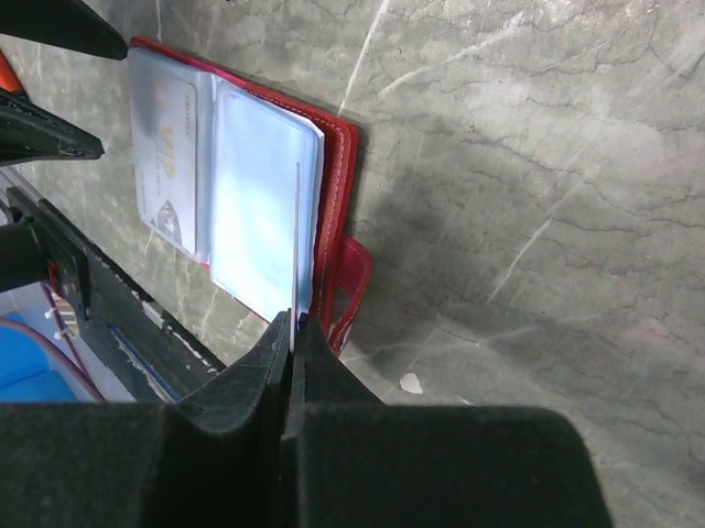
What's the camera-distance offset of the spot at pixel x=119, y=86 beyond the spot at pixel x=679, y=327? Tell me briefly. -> The spot at pixel x=119, y=86 is 0.153 meters farther back.
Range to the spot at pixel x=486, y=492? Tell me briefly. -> The spot at pixel x=486, y=492 sits about 0.030 meters away.
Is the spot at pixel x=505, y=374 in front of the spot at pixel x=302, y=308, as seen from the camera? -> Yes
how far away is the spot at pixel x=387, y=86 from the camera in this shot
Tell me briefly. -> The camera is 0.148 meters from the spot at pixel x=387, y=86.
